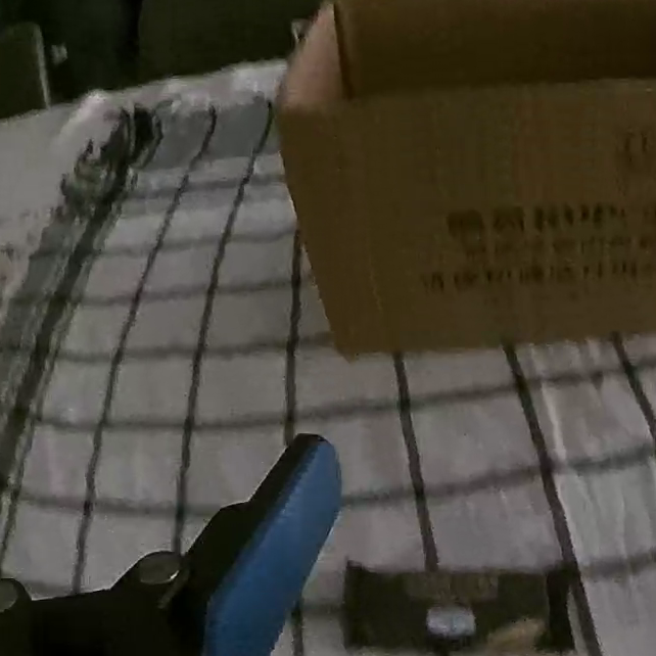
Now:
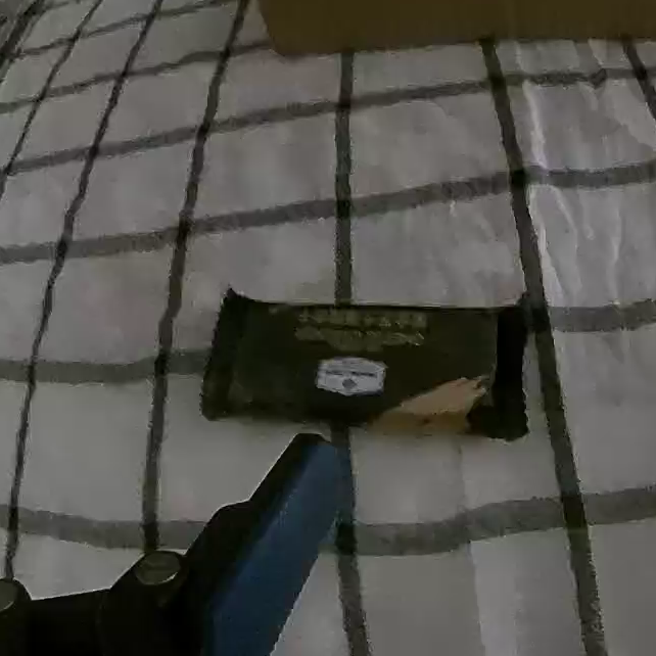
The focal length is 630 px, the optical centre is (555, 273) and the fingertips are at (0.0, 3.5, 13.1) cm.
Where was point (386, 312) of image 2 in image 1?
[469, 576]
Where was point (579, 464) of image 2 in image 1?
out of view
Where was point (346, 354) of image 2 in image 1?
[445, 605]
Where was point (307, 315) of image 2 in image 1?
[412, 579]
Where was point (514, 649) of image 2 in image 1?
out of view
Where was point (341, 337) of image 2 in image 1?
[440, 595]
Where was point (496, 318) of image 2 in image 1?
[545, 577]
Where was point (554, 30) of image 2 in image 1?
[560, 333]
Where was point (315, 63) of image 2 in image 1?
[371, 362]
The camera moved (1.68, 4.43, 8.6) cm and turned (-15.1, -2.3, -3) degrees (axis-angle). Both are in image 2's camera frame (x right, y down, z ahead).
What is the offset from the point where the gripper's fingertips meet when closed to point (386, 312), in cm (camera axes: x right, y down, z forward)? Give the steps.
Same point in image 1: (469, 576)
Lens distortion: too large to triangulate
Depth by eye ≈ 16.7 cm
Right of the camera = (x − centre x) × depth / focal length = (386 − 555) × 16.7 / 630 = -4.5 cm
Down from the camera = (y − centre y) × depth / focal length = (312 − 273) × 16.7 / 630 = 1.0 cm
Offset = (right, down, depth) − fingertips = (-4.5, 1.0, 16.7) − (0.0, 3.5, 13.1) = (-4.5, -2.5, 3.6) cm
Between the fingers? no
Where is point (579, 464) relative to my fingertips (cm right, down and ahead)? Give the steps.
Same point in image 1: out of view, so can't triangulate
Depth by eye ≈ 15.4 cm
Right of the camera = (x − centre x) × depth / focal length = (579 − 555) × 15.4 / 630 = 0.6 cm
Down from the camera = (y − centre y) × depth / focal length = (464 − 273) × 15.4 / 630 = 4.7 cm
Offset = (right, down, depth) − fingertips = (0.6, 4.7, 15.4) − (0.0, 3.5, 13.1) = (0.6, 1.2, 2.3) cm
Between the fingers? no
